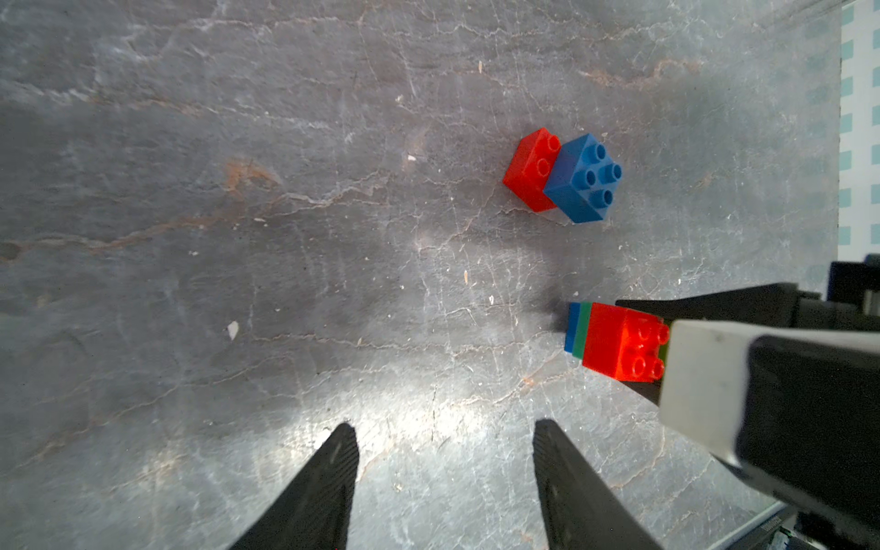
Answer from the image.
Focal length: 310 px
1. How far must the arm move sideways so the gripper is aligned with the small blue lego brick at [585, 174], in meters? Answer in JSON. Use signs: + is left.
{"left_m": -0.073}
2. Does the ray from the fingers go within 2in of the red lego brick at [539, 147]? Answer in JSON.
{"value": false}
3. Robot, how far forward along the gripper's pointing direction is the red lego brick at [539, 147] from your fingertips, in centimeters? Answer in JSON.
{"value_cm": 12.0}
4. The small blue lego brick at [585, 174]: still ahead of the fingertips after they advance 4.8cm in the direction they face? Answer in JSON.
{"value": true}
